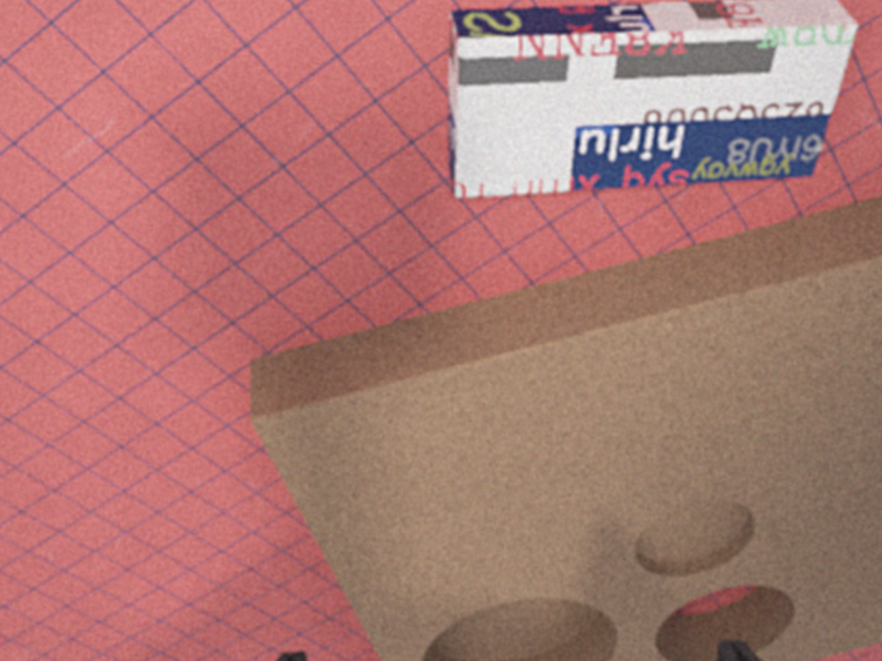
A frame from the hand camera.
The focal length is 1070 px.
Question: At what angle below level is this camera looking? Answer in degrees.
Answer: 48°

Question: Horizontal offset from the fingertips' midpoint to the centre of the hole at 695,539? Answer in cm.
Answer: 10.3 cm

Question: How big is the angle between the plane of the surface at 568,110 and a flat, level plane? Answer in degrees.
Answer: 0°

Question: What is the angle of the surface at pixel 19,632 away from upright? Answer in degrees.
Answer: 90°

